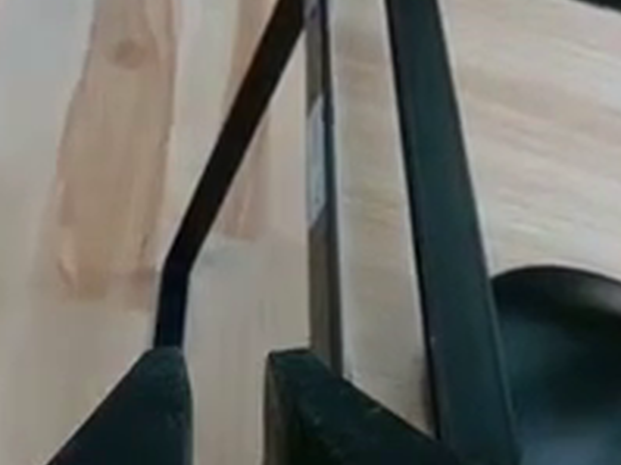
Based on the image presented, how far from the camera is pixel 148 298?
359 mm

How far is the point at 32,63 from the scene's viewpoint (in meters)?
0.424

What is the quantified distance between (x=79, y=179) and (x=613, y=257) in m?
0.227

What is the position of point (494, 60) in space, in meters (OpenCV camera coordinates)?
(0.044, -0.042, 0.258)

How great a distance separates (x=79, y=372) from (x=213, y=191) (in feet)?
0.247

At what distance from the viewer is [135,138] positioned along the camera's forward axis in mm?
415

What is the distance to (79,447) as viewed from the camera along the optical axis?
0.259 feet

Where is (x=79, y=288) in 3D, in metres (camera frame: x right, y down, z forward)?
(-0.081, 0.020, 0.350)

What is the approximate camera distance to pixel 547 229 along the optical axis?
0.715ft

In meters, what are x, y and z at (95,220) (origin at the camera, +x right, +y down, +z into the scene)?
(-0.081, -0.005, 0.375)

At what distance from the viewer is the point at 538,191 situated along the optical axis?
22.6cm

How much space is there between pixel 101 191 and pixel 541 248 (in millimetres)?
215

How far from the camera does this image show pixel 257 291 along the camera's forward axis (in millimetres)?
381

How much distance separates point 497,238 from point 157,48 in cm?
28.9

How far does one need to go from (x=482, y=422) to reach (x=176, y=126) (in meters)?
0.326

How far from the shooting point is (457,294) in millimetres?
136

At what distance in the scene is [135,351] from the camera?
341 mm
